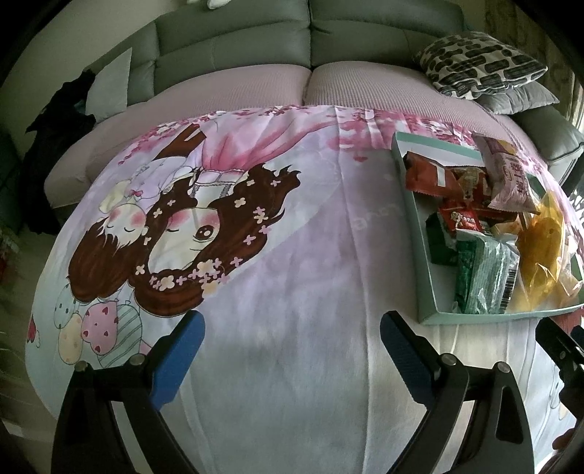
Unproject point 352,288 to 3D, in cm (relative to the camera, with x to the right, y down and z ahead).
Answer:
(4.7, 2.9, 16.5)

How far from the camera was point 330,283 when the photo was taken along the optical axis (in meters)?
0.170

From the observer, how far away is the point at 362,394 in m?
0.122

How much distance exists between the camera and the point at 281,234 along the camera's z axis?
7.86 inches

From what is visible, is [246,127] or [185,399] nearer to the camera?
[185,399]

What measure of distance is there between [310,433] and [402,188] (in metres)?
0.238

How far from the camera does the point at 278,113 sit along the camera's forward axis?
1.080 feet

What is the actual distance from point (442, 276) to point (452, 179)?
0.092 metres

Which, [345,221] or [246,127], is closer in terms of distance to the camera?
[345,221]

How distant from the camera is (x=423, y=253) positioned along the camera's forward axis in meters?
0.144

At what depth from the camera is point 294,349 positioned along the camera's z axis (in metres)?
0.146

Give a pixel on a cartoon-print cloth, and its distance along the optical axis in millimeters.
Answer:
[292,292], 169 millimeters

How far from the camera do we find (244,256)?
0.190 meters

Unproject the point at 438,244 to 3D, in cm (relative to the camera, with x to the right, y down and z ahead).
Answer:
(12.6, -0.5, 16.2)

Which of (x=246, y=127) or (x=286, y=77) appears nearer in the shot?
(x=246, y=127)

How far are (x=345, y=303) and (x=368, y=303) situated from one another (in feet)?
0.057

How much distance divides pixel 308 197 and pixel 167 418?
238 mm

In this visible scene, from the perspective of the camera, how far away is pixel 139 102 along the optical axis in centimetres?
78.1
